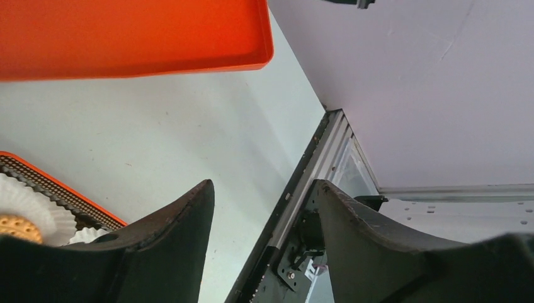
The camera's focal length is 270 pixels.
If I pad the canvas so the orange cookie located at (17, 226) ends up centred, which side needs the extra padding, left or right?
left
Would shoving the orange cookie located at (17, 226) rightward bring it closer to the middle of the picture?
yes
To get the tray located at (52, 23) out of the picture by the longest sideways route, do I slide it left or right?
right
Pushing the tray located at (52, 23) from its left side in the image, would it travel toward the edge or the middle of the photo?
the middle
